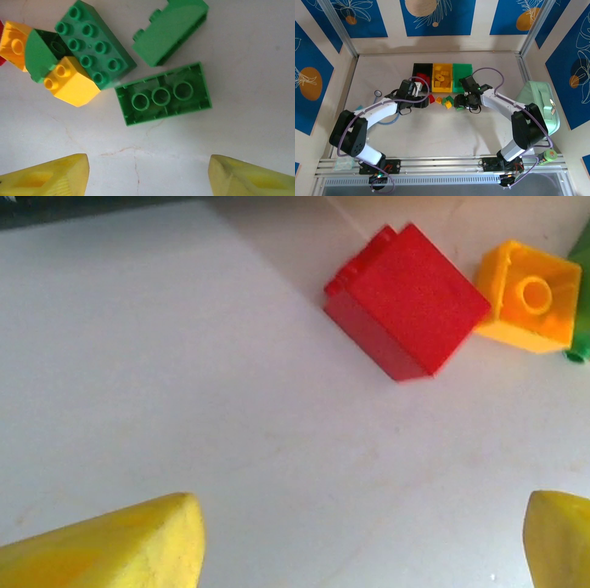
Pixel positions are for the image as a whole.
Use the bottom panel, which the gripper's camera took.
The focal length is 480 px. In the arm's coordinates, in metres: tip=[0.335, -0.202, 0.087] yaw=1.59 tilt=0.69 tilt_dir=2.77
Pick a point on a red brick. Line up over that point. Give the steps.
Red brick: at (406, 301)
Where the gripper would land: (301, 481)
Error right in the image ≈ 0.026 m
Error up in the image ≈ 0.055 m
Image right, in the arm's axes = (cos(yaw), sin(yaw)) = (cos(1.59), sin(1.59)) = (-0.019, 1.000)
Image up, in the arm's axes = (-sin(yaw), cos(yaw)) = (-1.000, -0.019)
Move = error right * image right + error up * image up = 0.026 * (-0.019, 1.000) + 0.055 * (-1.000, -0.019) = (-0.055, 0.025) m
Target = tip + move = (0.335, -0.202) + (-0.055, 0.025) = (0.280, -0.177) m
Length of the move = sqrt((-0.055)^2 + 0.025^2) = 0.060 m
Lined up before the move (within 0.02 m)? 0.060 >= 0.02, so no
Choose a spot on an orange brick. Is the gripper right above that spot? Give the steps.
Orange brick: at (527, 294)
Where the gripper would land: (301, 481)
Error right in the image ≈ 0.077 m
Error up in the image ≈ 0.064 m
Image right, in the arm's axes = (cos(yaw), sin(yaw)) = (cos(1.59), sin(1.59)) = (-0.019, 1.000)
Image up, in the arm's axes = (-sin(yaw), cos(yaw)) = (-1.000, -0.019)
Move = error right * image right + error up * image up = 0.077 * (-0.019, 1.000) + 0.064 * (-1.000, -0.019) = (-0.065, 0.076) m
Target = tip + move = (0.335, -0.202) + (-0.065, 0.076) = (0.270, -0.126) m
Length of the move = sqrt((-0.065)^2 + 0.076^2) = 0.100 m
Lined up (within 0.02 m)? 0.100 >= 0.02, so no
